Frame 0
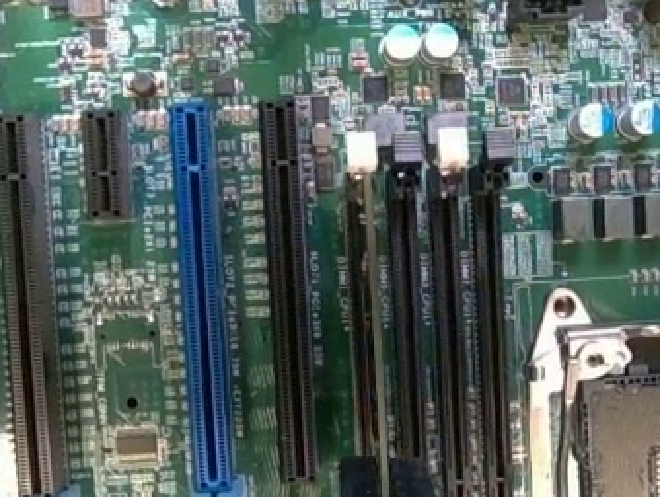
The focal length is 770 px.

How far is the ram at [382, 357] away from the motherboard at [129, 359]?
In the real scene, the ram at [382, 357] and the motherboard at [129, 359] are separated by 2.4 in, point to point.
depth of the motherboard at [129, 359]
Seen from the camera, the motherboard at [129, 359] lies at a depth of 7.4 in.
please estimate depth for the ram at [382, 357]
The camera is separated from the ram at [382, 357] by 7.4 in.
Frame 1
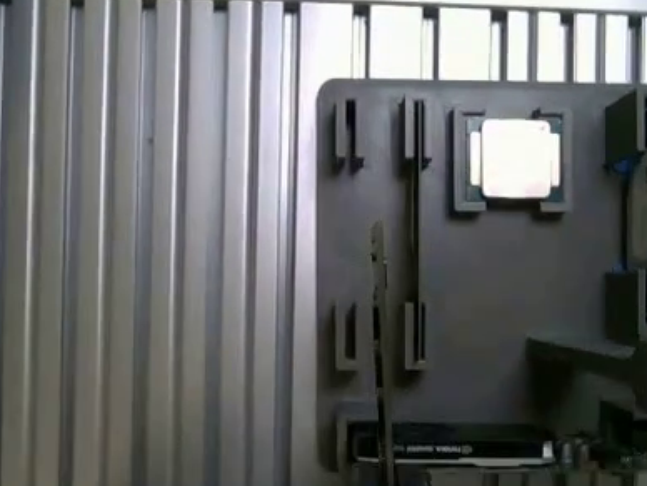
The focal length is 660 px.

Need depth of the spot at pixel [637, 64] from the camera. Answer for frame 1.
The spot at pixel [637, 64] appears at a camera distance of 15.3 in.
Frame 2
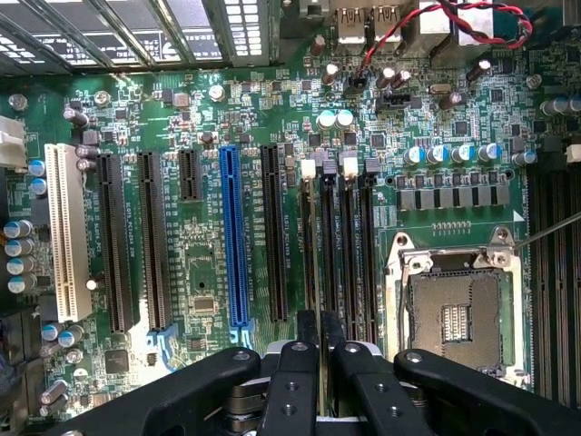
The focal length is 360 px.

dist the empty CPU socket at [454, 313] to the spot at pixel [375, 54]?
The direct distance between the empty CPU socket at [454, 313] and the spot at pixel [375, 54] works out to 5.7 in.
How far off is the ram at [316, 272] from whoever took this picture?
The z-distance from the camera to the ram at [316, 272] is 7.3 in.
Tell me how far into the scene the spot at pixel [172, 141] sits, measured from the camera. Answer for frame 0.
Seen from the camera, the spot at pixel [172, 141] lies at a depth of 7.2 in.
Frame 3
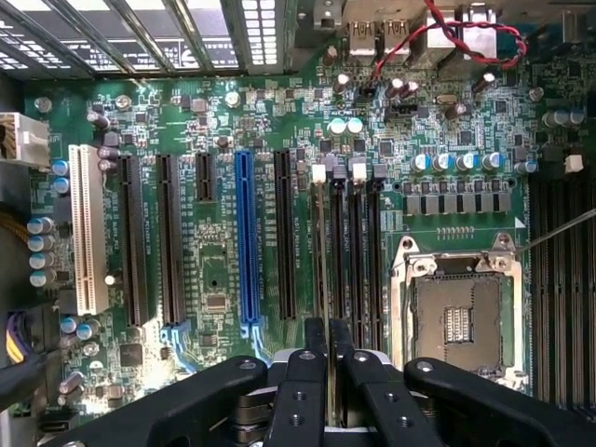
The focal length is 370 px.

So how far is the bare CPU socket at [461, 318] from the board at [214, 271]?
The real-world distance between the bare CPU socket at [461, 318] and the board at [214, 271] is approximately 5.6 in.
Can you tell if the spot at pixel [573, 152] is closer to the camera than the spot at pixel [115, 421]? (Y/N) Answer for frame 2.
N
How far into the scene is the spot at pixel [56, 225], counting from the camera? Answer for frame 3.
The distance between the lens and the spot at pixel [56, 225] is 7.7 in.
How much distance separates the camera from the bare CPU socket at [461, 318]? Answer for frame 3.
From where the picture was taken, the bare CPU socket at [461, 318] is about 8.2 in away.
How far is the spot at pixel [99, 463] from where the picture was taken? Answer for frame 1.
The camera sees the spot at pixel [99, 463] at a depth of 14.0 in.
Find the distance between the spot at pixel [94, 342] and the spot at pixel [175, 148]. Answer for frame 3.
Going straight from the spot at pixel [94, 342] to the spot at pixel [175, 148] covers 4.6 in.
